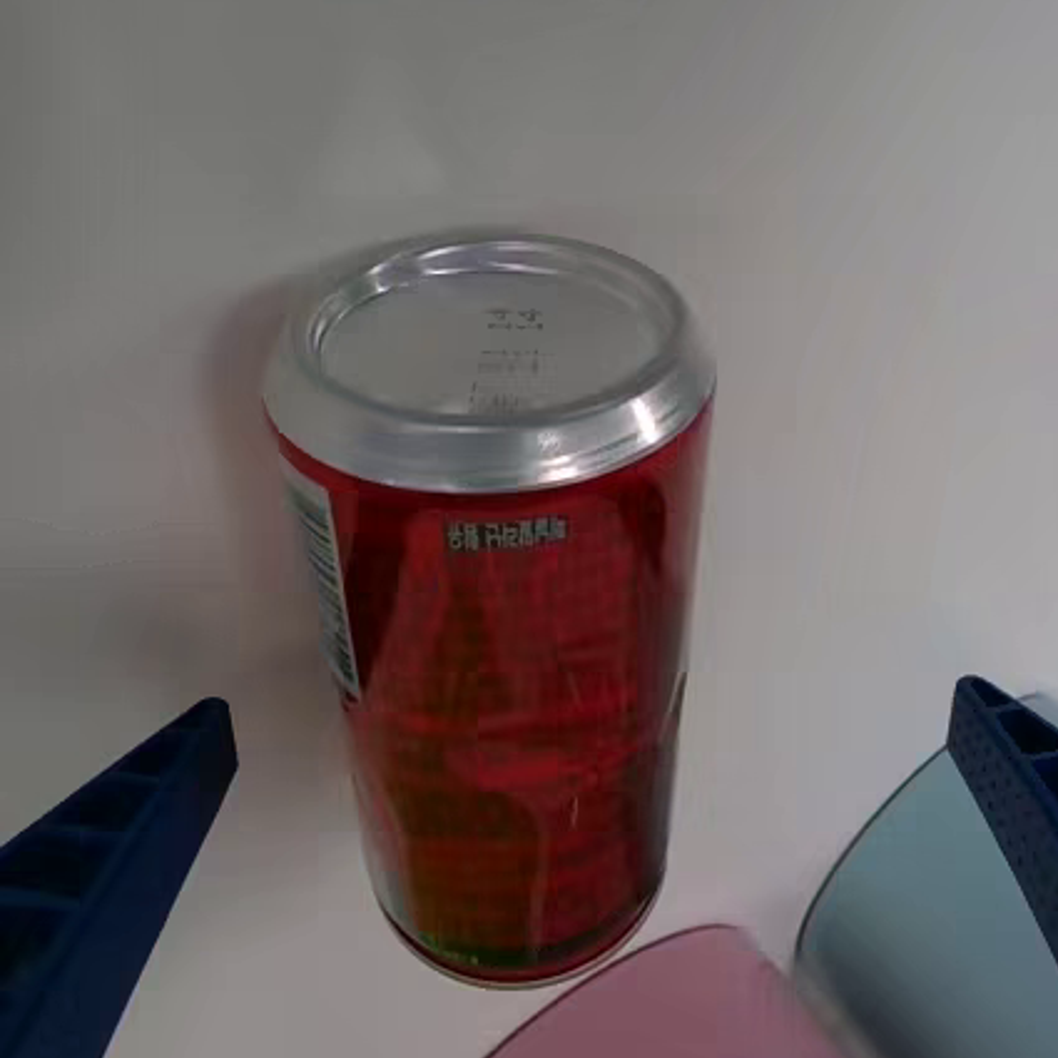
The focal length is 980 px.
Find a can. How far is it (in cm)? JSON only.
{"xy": [494, 596], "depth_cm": 10.2}
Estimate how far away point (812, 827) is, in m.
0.317
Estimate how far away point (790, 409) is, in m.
0.196
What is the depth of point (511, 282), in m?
0.124
